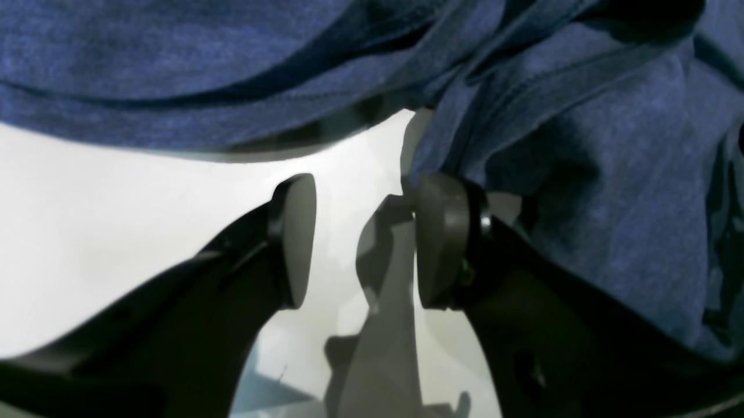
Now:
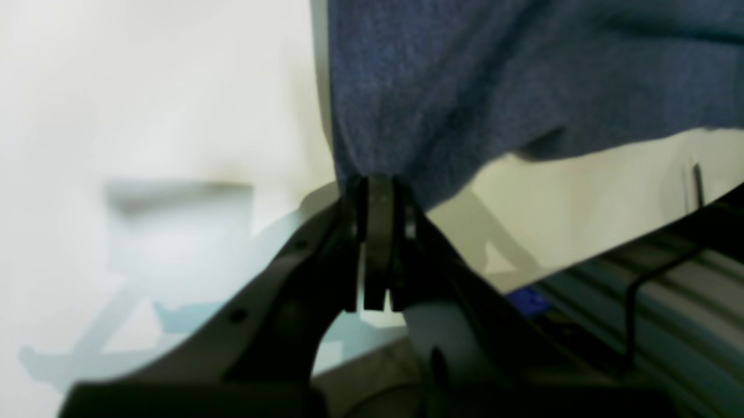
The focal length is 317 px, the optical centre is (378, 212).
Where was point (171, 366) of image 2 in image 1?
on the gripper
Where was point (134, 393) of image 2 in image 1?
on the gripper
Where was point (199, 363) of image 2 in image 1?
on the gripper
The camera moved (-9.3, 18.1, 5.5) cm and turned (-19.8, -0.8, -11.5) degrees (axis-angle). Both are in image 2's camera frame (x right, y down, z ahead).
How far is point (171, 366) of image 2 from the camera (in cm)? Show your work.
Match in image 1: it moves with the camera, so can't triangulate
Estimated depth ≈ 5.0 cm
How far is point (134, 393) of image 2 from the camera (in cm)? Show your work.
Match in image 1: it moves with the camera, so can't triangulate
Estimated depth ≈ 3.9 cm
